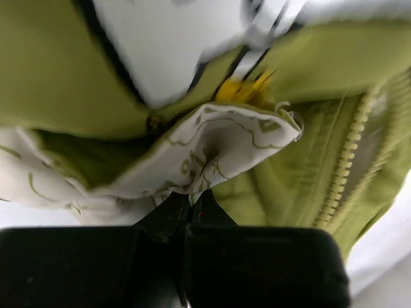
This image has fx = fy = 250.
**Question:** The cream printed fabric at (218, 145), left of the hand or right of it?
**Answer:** Right

